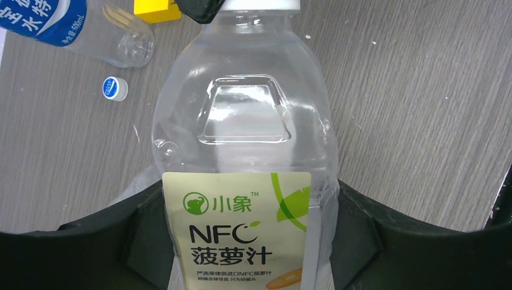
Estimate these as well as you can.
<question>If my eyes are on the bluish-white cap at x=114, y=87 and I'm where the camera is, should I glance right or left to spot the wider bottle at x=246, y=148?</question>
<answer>right</answer>
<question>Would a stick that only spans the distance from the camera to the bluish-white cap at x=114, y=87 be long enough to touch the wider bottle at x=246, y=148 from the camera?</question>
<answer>yes</answer>
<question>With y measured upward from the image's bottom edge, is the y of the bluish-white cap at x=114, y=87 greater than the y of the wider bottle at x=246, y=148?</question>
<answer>yes</answer>
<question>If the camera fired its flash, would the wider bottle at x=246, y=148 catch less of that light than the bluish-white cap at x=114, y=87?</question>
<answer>no</answer>
